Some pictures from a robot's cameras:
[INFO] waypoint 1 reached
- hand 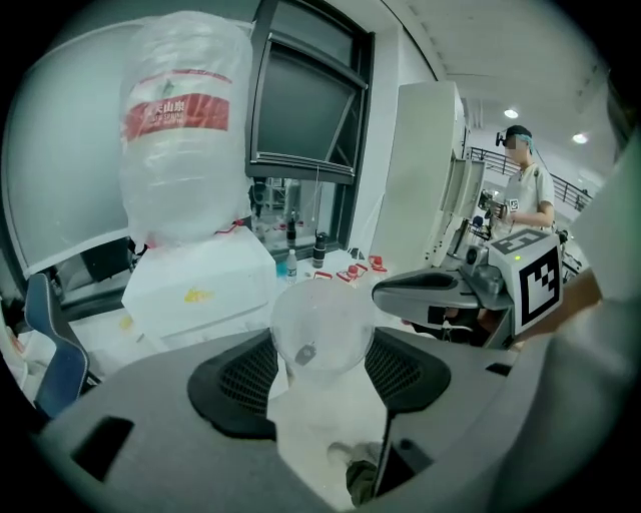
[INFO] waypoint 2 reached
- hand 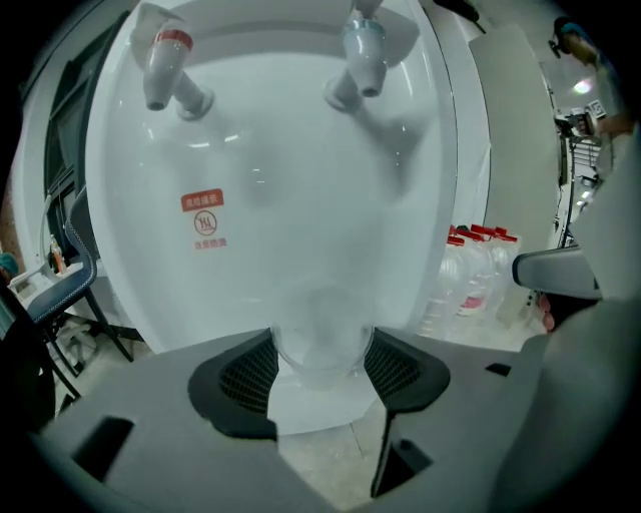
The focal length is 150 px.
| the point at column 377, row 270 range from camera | 133 mm |
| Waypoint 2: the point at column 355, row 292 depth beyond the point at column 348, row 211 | 29 mm |
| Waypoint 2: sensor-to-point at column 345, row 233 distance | 118 mm |
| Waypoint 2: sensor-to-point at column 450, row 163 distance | 99 mm |
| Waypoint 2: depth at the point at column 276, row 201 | 101 mm |
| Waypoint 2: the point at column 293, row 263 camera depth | 121 mm |
